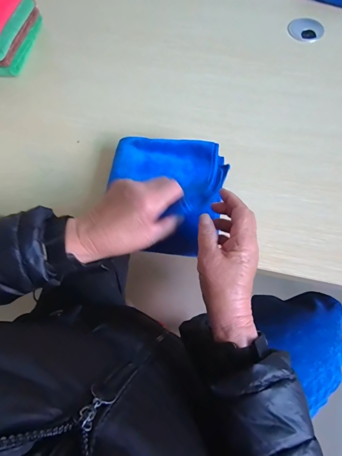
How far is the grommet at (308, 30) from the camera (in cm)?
57.8
